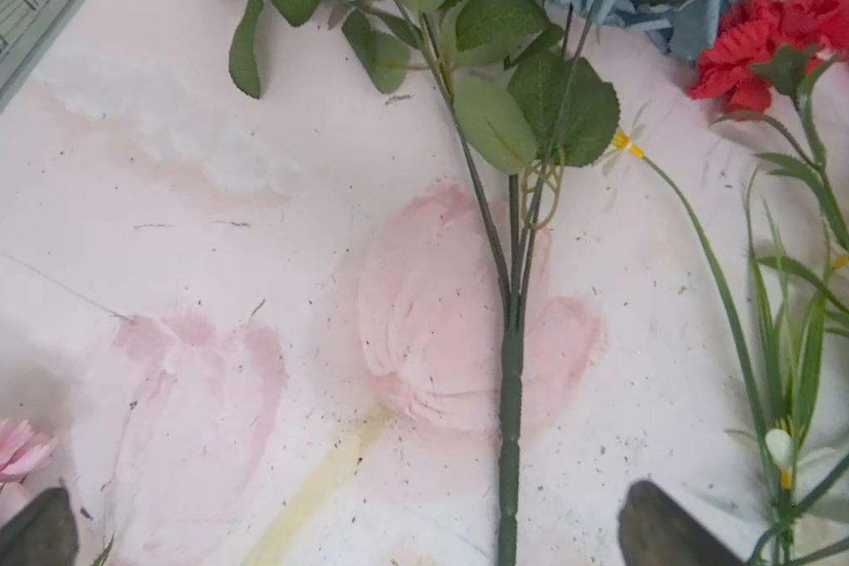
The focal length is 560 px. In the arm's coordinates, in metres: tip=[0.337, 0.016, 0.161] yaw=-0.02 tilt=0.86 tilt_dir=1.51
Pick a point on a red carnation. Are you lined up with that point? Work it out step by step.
Red carnation: pixel (787, 51)
Spot straight below the gripper: (333, 476)
Offset right in the picture ≈ 0.205 m
Offset up in the picture ≈ 0.165 m
Picture right, in the arm's axes = (cos(yaw), sin(yaw)) = (cos(-0.02), sin(-0.02)) = (1.000, -0.020)
Picture up, in the arm's axes = (-sin(yaw), cos(yaw)) = (0.020, 1.000)
Move = offset right · picture right + offset up · picture up = 0.205 · (1.000, -0.020) + 0.165 · (0.020, 1.000) = (0.208, 0.161) m
Goal = tip + move = (0.337, 0.016) + (0.208, 0.161) = (0.545, 0.177) m
Length of the move = √(0.208² + 0.161²) = 0.263 m
Lined up (within 0.02 m)? 0.263 ≥ 0.02, so no
